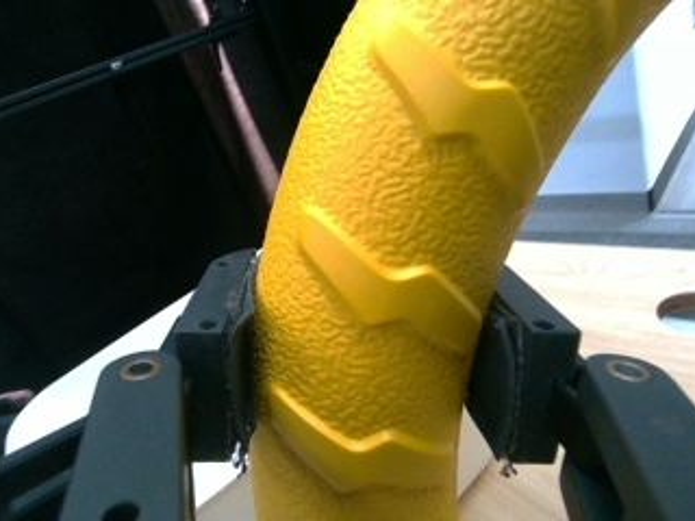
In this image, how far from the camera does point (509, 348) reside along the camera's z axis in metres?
0.07

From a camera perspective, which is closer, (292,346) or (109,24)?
(292,346)

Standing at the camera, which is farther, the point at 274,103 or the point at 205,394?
the point at 274,103

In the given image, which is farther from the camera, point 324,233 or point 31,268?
point 31,268

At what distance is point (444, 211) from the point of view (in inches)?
2.46

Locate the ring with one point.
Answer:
[398, 248]

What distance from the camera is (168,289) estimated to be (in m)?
1.37

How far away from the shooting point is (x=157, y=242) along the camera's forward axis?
133.4 centimetres

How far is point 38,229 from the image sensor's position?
1125 millimetres

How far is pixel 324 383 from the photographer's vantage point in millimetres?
68

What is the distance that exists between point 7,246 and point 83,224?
0.18 metres

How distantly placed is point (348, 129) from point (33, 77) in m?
1.35

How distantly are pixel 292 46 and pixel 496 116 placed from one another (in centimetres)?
155.1

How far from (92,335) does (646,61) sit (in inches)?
69.68

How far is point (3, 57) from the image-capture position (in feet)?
3.41

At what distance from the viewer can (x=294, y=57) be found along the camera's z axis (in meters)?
1.46

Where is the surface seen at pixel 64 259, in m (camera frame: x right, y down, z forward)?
(-0.735, -0.003, 1.171)

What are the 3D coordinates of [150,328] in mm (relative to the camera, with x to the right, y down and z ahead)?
(-141, 49, 329)
